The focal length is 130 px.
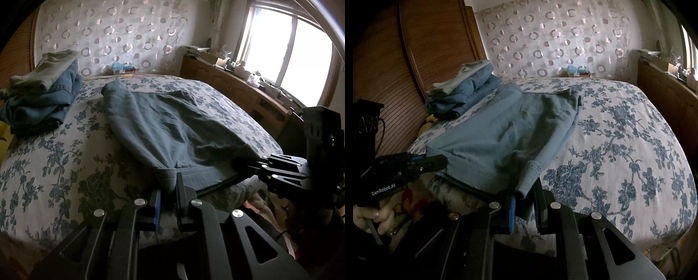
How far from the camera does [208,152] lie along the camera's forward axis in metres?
0.172

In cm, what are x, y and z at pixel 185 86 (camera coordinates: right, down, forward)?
(5.8, -21.7, 44.8)

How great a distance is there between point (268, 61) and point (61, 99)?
219.8 centimetres

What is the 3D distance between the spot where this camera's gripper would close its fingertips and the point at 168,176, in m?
0.030

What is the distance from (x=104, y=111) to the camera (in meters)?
0.247

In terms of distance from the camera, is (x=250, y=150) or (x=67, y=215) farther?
(x=250, y=150)

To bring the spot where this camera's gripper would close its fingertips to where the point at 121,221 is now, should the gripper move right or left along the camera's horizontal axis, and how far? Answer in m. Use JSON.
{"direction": "left", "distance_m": 0.025}

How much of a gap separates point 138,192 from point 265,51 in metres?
2.234

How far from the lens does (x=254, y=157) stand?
14.1 centimetres

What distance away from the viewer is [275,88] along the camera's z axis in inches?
46.75

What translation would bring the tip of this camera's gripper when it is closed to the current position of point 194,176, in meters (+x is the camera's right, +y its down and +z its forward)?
(0.027, -0.003, 0.010)

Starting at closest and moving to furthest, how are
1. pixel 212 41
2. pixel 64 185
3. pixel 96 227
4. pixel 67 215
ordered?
1. pixel 96 227
2. pixel 67 215
3. pixel 64 185
4. pixel 212 41

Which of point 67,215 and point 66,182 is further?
point 66,182

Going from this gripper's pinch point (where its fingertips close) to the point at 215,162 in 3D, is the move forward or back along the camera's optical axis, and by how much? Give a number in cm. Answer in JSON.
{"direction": "forward", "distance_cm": 3.1}

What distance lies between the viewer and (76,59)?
0.231 m

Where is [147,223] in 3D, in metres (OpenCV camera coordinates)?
(-0.013, 0.042, 0.065)

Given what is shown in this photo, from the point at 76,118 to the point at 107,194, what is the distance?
17.7cm

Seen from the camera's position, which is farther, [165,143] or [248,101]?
[248,101]

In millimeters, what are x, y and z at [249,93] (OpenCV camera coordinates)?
(897, -593, 1219)

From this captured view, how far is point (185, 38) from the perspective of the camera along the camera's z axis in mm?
1672

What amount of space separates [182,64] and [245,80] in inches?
45.38

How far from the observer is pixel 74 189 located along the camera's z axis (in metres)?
0.126

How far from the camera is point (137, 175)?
6.44 inches

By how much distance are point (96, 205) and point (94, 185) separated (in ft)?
0.086

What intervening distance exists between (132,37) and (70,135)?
6.473 ft

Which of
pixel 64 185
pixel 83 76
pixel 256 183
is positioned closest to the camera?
pixel 64 185

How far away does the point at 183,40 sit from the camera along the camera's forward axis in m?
1.690
